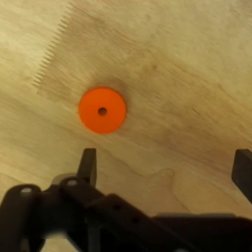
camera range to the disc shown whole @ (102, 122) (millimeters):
197
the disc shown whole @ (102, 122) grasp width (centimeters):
3.6
